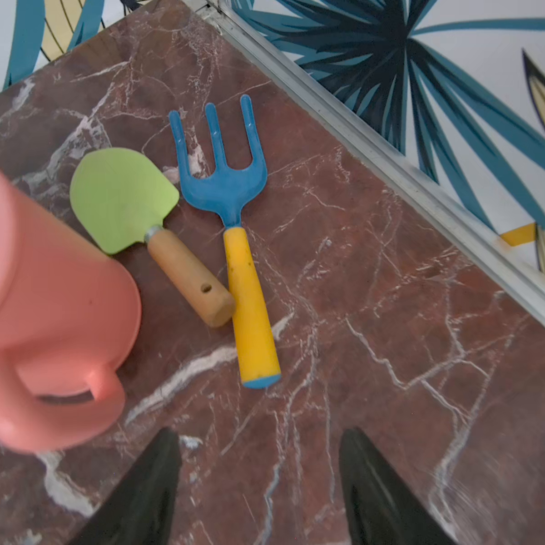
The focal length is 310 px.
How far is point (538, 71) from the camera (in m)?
0.185
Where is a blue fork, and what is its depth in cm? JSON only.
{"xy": [218, 194], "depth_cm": 24.4}
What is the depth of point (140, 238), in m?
0.239
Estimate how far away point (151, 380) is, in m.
0.211
